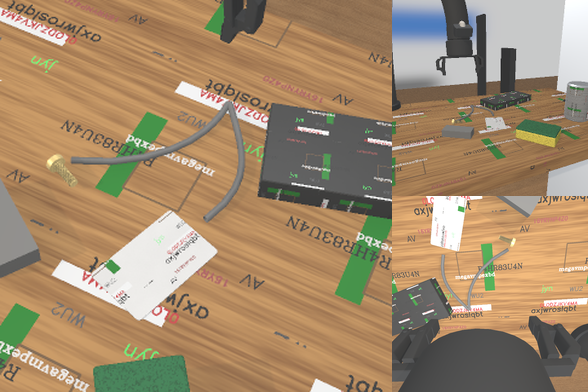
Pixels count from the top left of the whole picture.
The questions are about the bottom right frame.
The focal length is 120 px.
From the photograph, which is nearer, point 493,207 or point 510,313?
point 493,207

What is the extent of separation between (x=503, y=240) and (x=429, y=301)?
0.607 ft

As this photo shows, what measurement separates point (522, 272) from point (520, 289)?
0.114ft

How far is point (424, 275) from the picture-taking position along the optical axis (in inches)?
9.71

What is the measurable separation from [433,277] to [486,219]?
0.151m

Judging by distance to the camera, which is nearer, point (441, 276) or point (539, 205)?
point (539, 205)

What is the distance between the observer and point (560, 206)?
0.203 m

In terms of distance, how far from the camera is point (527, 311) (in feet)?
0.894

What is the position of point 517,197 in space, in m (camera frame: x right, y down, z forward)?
(0.042, -0.148, 0.186)

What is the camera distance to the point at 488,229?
0.217m

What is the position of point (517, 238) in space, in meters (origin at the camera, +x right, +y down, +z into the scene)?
(0.051, -0.103, 0.221)

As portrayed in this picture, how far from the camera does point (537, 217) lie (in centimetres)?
20.9

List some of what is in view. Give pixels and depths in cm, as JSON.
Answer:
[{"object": "bolt", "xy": [508, 240], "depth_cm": 21.2}, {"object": "box", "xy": [418, 305], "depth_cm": 24.3}, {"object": "card", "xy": [448, 221], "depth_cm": 21.3}]

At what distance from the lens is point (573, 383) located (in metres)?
1.599

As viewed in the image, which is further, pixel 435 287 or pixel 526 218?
pixel 435 287

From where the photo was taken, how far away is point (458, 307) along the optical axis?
27.1 cm

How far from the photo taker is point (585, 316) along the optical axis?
274 mm

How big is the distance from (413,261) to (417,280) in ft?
0.130
